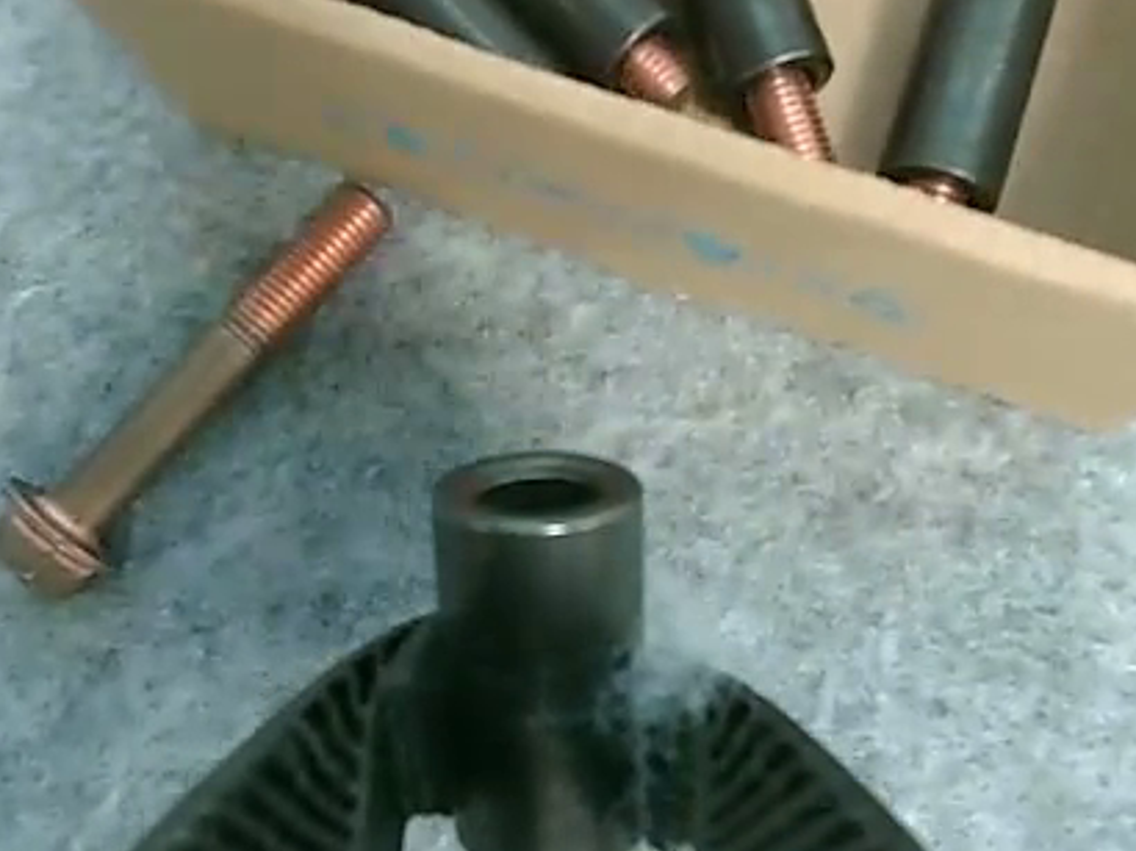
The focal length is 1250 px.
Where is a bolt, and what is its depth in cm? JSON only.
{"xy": [48, 530], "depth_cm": 17.6}
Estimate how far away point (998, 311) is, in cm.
14.5
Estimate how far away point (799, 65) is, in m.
0.179
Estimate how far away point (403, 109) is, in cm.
15.7
